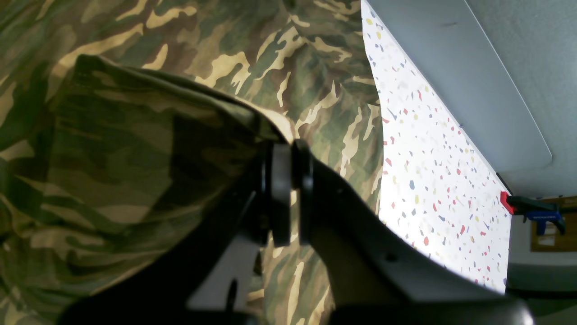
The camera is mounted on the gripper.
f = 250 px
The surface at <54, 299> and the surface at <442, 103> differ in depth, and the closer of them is the surface at <54, 299>.
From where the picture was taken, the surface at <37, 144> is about 0.135 m away.
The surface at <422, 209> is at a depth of 0.363 m.
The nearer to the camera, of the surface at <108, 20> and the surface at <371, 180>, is the surface at <108, 20>.
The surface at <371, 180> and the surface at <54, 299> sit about 0.287 m from each other.
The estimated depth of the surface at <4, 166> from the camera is 0.128 m.
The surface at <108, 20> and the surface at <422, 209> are 0.418 m apart.
